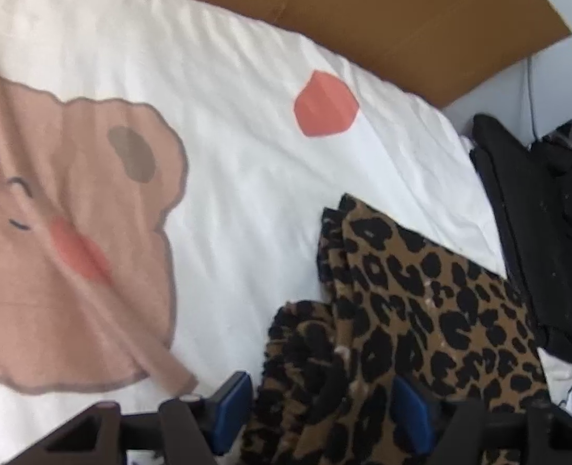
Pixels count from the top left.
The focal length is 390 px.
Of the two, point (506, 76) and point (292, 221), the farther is point (506, 76).
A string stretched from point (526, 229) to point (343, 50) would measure 0.261 m.
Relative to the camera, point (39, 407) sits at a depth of 0.106 m.
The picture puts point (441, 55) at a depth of 0.340 m.
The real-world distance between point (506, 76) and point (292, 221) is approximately 0.338 m.
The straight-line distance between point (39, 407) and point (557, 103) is 0.572 m.
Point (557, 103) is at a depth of 0.392 m.
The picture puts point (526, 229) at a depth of 0.348 m.
